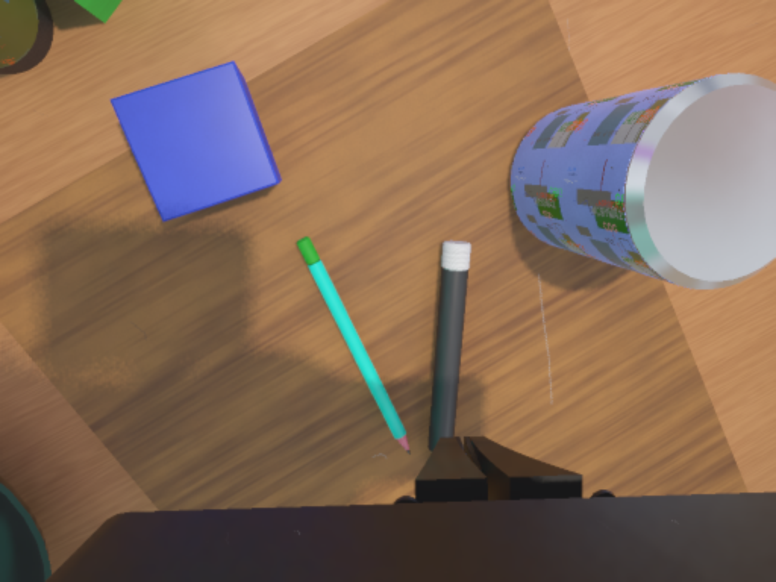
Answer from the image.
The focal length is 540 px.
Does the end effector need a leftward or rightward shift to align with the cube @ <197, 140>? That's left.
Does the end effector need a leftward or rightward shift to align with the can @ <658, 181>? That's right.
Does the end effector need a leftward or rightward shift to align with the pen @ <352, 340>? That's left.
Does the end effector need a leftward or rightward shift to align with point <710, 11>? That's right.
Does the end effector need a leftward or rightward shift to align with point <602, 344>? That's right.
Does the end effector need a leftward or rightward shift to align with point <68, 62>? That's left.
